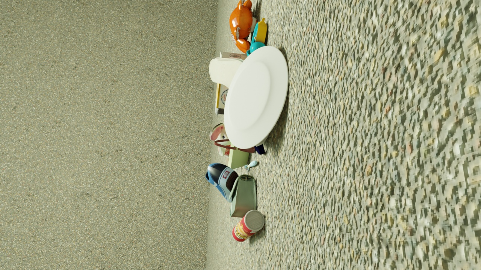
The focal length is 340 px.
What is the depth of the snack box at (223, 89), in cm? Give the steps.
Edge pixels: (241, 52), (216, 110)
Real span across the line of sight ~ 23.0 cm
Apparent span = sqrt((241 - 216)**2 + (110 - 52)**2) = 63 px
Distance = focal length * real span / apparent span = 340 * 23.0 / 63 = 124.1 cm
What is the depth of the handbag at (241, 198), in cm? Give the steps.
Edge pixels: (242, 174), (242, 217)
Real span across the line of sight ~ 12.3 cm
Apparent span = 217 - 174 = 43 px
Distance = focal length * real span / apparent span = 340 * 12.3 / 43 = 97.3 cm
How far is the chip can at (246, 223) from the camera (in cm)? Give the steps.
Edge pixels: (235, 239), (261, 213)
Real span across the line of sight ~ 10.0 cm
Apparent span = sqrt((261 - 235)**2 + (239 - 213)**2) = 37 px
Distance = focal length * real span / apparent span = 340 * 10.0 / 37 = 91.9 cm
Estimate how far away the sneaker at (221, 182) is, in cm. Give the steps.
Edge pixels: (205, 174), (231, 200)
Real span across the line of sight ~ 12.0 cm
Apparent span = sqrt((231 - 205)**2 + (200 - 174)**2) = 37 px
Distance = focal length * real span / apparent span = 340 * 12.0 / 37 = 110.3 cm
